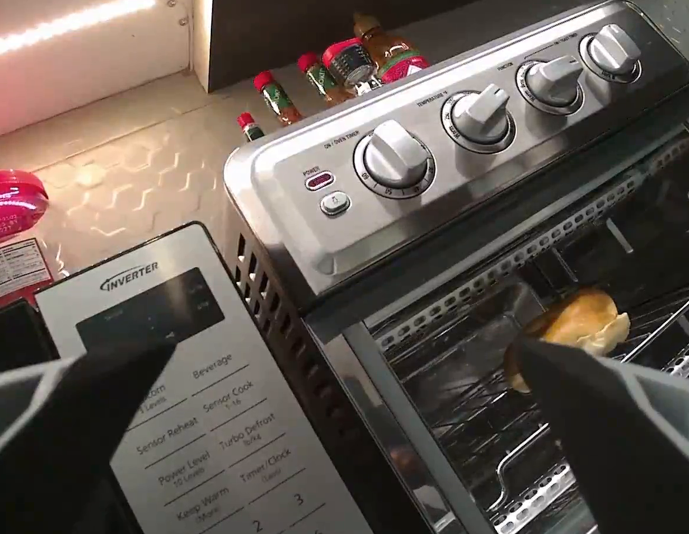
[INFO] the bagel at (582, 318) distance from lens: 40 centimeters
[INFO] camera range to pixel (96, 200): 68 centimeters
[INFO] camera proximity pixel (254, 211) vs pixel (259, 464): pixel (259, 464)
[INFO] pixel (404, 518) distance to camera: 30 centimeters
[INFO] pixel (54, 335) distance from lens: 25 centimeters
